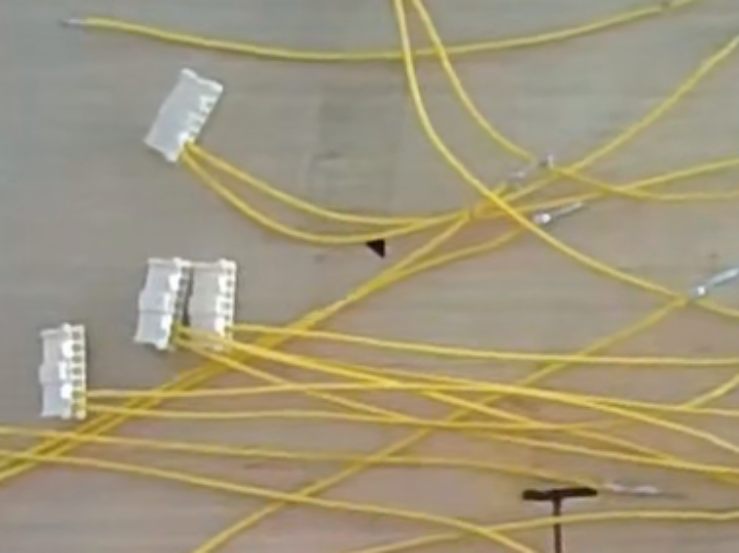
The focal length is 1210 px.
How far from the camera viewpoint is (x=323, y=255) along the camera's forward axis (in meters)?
0.275

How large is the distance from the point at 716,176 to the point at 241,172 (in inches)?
4.28

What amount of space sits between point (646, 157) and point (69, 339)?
0.443ft

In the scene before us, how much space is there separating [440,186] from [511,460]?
6.4cm

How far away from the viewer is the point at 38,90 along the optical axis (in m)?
0.277

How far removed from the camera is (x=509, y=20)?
279 mm

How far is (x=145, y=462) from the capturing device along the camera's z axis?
26.8cm

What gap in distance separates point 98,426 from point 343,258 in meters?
0.064

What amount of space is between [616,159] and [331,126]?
0.066 m

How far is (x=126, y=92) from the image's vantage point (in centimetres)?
27.8

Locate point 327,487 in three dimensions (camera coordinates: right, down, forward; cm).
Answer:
(-0.9, 4.7, 26.8)

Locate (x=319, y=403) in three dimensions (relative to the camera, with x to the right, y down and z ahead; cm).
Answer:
(-1.1, 2.8, 26.5)

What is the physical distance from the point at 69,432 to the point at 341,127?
9.0cm

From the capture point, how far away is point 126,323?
269mm

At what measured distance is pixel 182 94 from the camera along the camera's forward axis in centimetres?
27.2

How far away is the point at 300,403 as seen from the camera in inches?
10.48

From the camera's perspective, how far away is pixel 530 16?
0.280m

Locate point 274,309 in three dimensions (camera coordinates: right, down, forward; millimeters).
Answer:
(-21, 7, 272)
